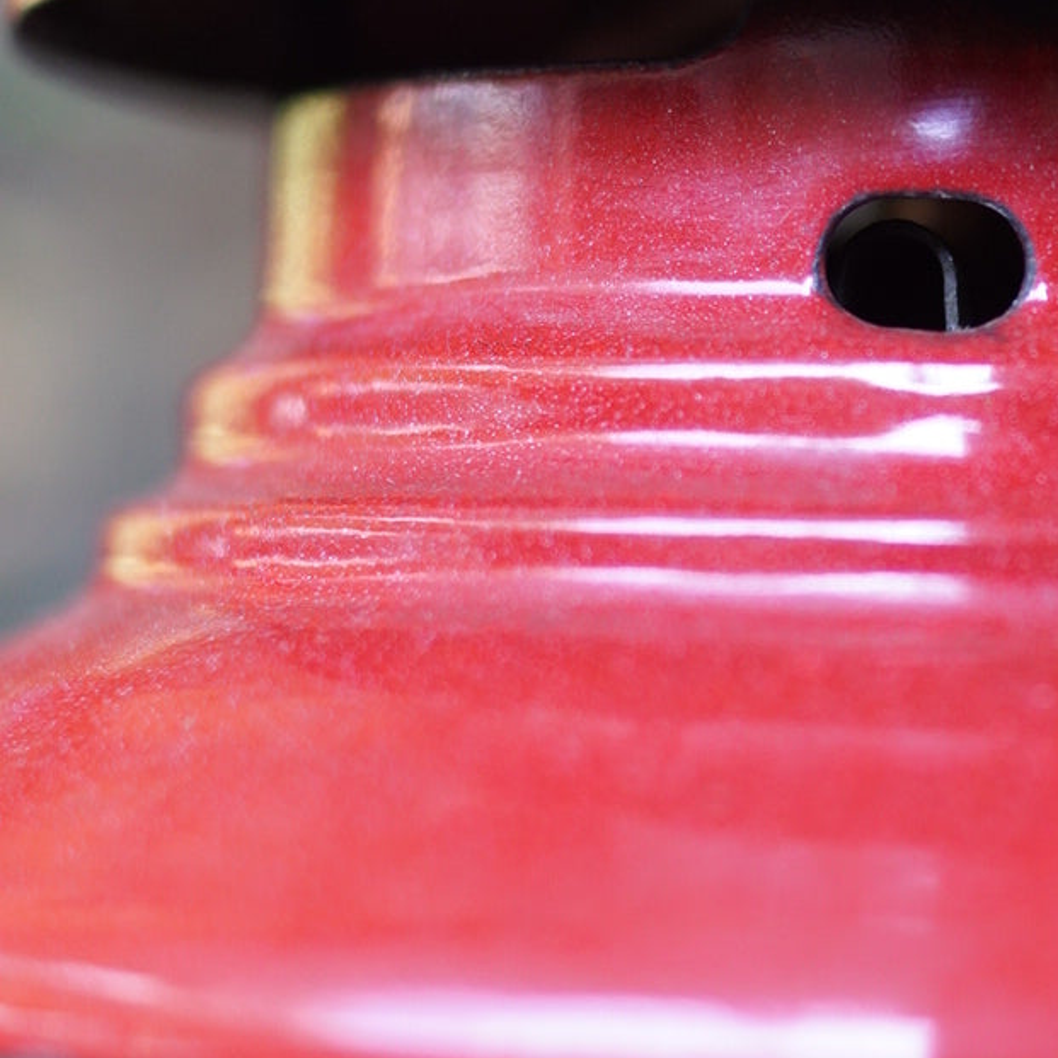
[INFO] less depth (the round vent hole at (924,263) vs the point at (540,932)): The point at (540,932).
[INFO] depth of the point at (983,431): 22 cm.
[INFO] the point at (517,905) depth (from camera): 19 cm.
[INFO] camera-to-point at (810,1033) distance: 18 cm.
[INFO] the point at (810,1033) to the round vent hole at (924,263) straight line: 8 cm.
